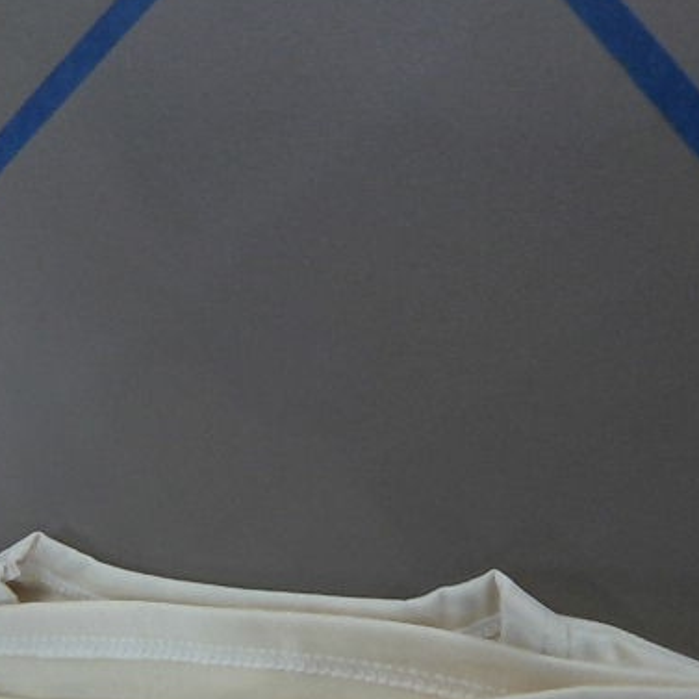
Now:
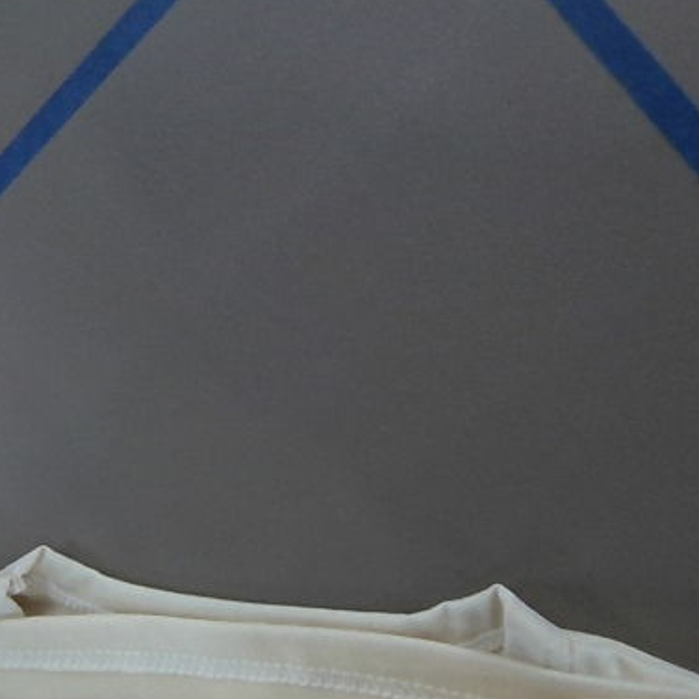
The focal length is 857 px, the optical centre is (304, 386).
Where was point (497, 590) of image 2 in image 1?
[494, 576]
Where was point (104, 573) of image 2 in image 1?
[100, 560]
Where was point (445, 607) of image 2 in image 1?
[442, 593]
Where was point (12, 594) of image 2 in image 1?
[6, 580]
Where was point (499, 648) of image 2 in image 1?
[496, 633]
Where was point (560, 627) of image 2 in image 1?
[557, 613]
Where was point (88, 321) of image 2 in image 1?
[83, 306]
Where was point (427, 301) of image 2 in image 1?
[425, 285]
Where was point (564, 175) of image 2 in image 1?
[564, 157]
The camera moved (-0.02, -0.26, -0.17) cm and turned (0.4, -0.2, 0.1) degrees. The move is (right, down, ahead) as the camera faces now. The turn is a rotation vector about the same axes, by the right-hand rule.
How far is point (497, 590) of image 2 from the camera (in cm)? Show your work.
Match in image 1: (494, 576)
Lens distortion: small
Without the rotation = (494, 576) rotated by (-0.4, 0.2, -0.1) degrees = (498, 582)
Shift in y = 582 - 590 = -8 px, too small to triangulate
Depth: about 23.5 cm
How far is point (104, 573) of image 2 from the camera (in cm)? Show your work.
Match in image 1: (100, 560)
Lens distortion: small
Without the rotation = (100, 560) rotated by (-0.4, 0.2, -0.1) degrees = (103, 566)
Shift in y = 566 - 573 = -7 px, too small to triangulate
Depth: about 28.1 cm
